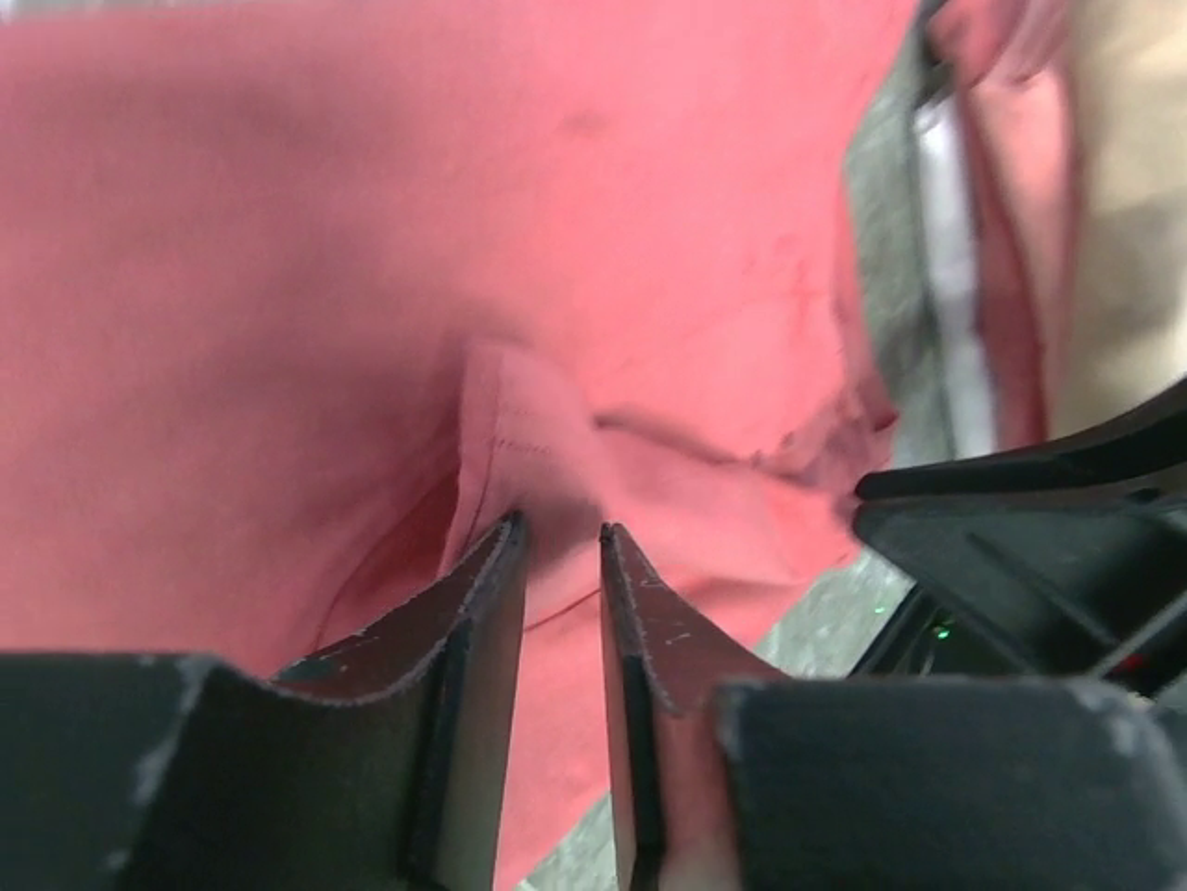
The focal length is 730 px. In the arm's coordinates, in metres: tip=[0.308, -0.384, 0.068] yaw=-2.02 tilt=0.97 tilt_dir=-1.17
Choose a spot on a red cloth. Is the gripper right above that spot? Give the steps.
Red cloth: at (368, 277)
Spot straight below the gripper: (485, 508)
Error right in the picture: about -0.018 m
Error up in the picture: about 0.052 m
Picture right, in the arm's axes = (cos(yaw), sin(yaw)) = (cos(-2.02), sin(-2.02)) = (-0.434, -0.901)
Picture up, in the arm's axes = (-sin(yaw), cos(yaw)) = (0.901, -0.434)
Move = error right * picture right + error up * picture up = -0.018 * (-0.434, -0.901) + 0.052 * (0.901, -0.434) = (0.055, -0.006) m
Goal = tip + move = (0.308, -0.384) + (0.055, -0.006) = (0.363, -0.390) m
Length of the move = sqrt(0.055^2 + (-0.006)^2) = 0.055 m
Lined up (within 0.02 m)? 0.055 >= 0.02, so no
